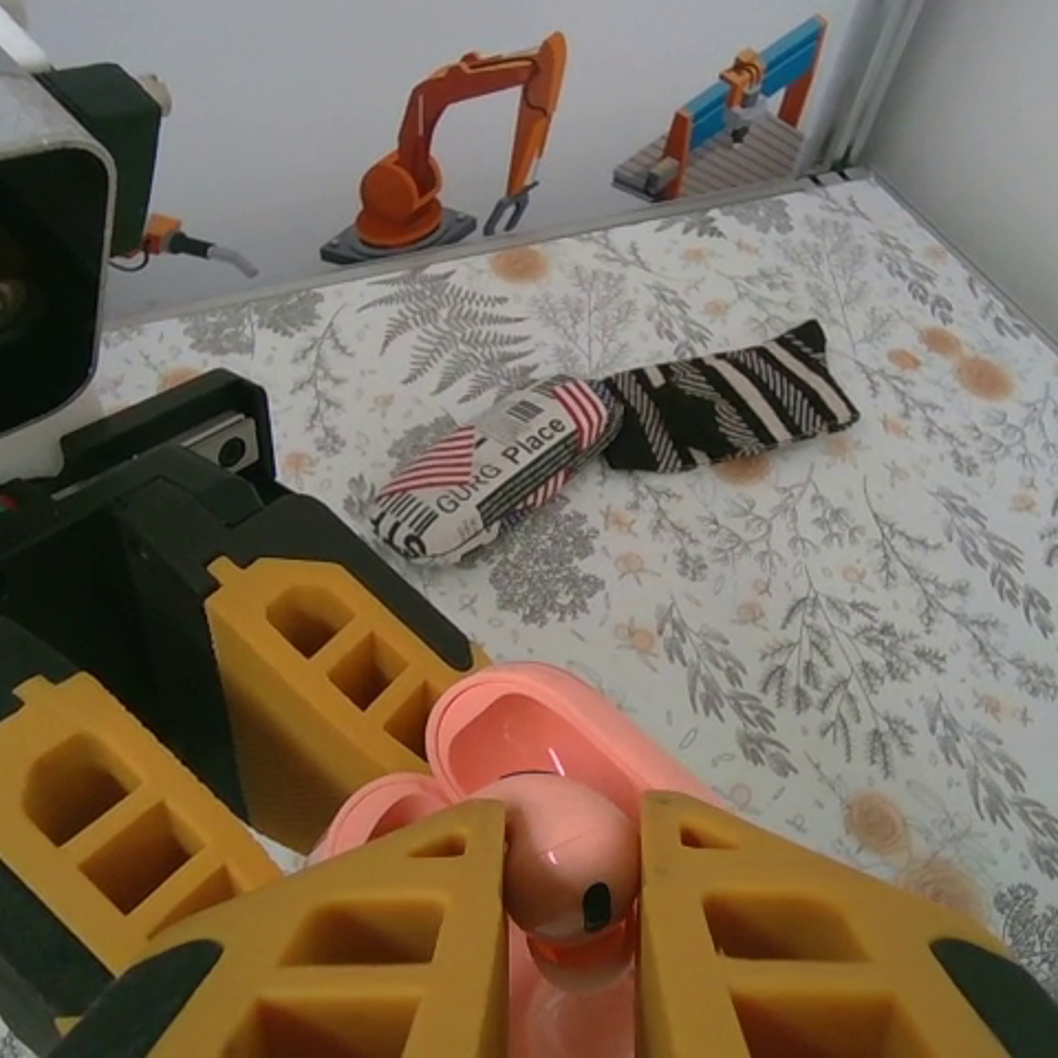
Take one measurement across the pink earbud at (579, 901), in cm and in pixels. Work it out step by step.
True size ≈ 2.3 cm
Edges: (544, 773), (602, 983)
Apparent size = √((602 - 544)² + (983 - 773)²) = 218 px
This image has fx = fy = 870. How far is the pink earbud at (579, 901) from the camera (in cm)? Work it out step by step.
Depth = focal length × true size / apparent size = 870 × 2.3 / 218 = 9.2 cm
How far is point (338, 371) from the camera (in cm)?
53.8
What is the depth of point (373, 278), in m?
0.592
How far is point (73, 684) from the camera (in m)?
0.106
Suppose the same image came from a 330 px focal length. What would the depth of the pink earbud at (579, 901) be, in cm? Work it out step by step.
Depth = focal length × true size / apparent size = 330 × 2.3 / 218 = 3.5 cm
